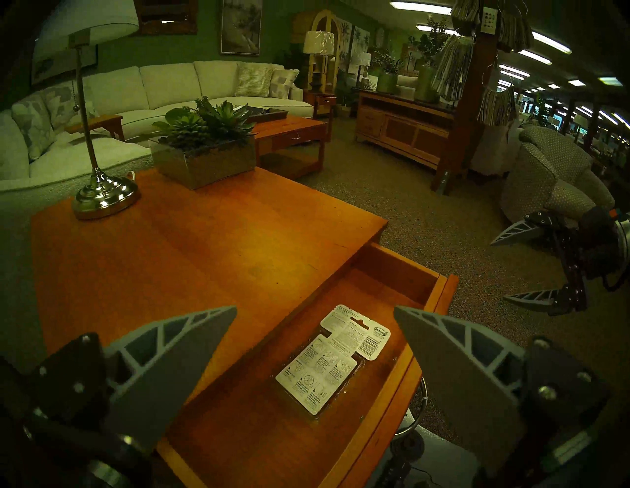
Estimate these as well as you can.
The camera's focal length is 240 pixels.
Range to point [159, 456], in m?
0.194 metres
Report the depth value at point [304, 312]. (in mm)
416 millimetres
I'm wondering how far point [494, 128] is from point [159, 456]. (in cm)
304.9 centimetres
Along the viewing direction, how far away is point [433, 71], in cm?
210.7 centimetres
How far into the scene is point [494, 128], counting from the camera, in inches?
82.1 inches
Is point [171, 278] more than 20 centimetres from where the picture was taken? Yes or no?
Yes
